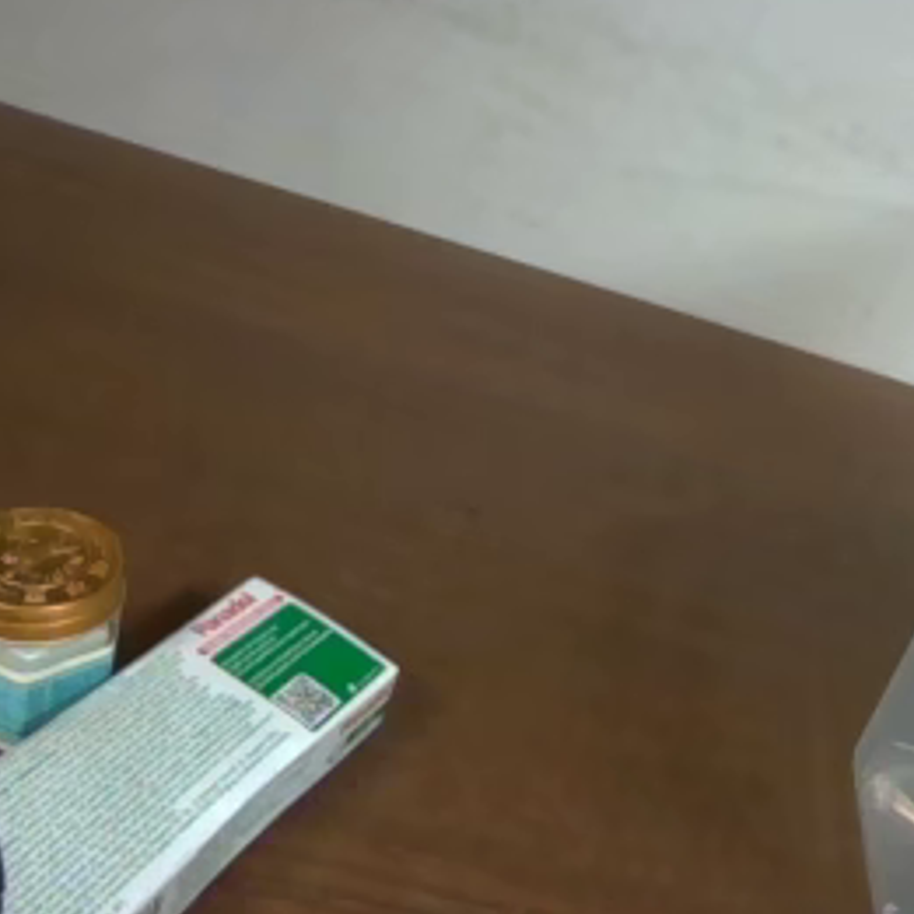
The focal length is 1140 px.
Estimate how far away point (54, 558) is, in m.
0.27
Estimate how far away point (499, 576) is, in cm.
39.7
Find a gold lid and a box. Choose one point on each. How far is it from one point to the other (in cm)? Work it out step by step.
Gold lid: pixel (36, 565), depth ~ 26.6 cm
Box: pixel (138, 793), depth ~ 24.8 cm
Offset in the image plane ~ 5.6 cm
Depth offset = 26.6 - 24.8 = 1.8 cm
Straight-line distance = sqrt(offset in the image plane**2 + depth offset**2) = sqrt(5.6**2 + 1.8**2) = 5.9 cm
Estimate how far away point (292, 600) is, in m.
0.31
